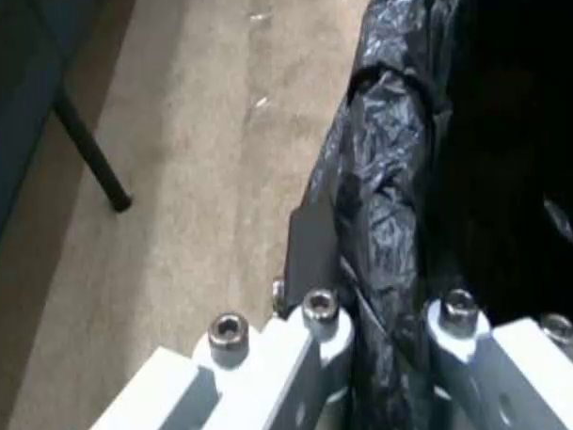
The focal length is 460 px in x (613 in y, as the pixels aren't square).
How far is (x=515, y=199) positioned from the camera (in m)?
0.192

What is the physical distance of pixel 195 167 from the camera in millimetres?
742

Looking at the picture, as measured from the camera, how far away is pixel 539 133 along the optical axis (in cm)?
18.2

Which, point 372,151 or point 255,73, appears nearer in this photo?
point 372,151

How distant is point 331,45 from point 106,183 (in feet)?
1.358

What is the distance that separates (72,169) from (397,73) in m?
0.825

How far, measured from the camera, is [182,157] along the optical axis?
2.504ft

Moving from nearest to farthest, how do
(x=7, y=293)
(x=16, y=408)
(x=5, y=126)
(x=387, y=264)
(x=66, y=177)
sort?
(x=387, y=264) → (x=5, y=126) → (x=16, y=408) → (x=7, y=293) → (x=66, y=177)

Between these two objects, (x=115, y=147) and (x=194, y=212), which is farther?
(x=115, y=147)

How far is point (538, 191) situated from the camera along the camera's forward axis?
192 millimetres

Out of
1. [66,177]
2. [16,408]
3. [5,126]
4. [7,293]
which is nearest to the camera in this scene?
[5,126]

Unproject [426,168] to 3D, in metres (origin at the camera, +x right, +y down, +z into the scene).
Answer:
(0.032, -0.008, 0.103)

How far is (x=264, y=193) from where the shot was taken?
2.184 feet

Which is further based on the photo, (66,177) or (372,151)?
(66,177)

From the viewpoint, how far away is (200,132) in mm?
787

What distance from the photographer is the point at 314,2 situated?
91.5 cm

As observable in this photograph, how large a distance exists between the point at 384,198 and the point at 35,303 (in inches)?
27.40

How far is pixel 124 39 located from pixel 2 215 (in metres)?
0.666

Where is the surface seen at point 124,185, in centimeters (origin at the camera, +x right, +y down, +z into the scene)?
(-26.1, -3.6, 76.8)

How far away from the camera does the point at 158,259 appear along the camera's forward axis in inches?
25.87

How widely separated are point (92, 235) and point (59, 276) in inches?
2.46

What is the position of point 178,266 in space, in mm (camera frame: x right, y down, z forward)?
(-145, 52, 638)

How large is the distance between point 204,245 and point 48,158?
40.9 cm
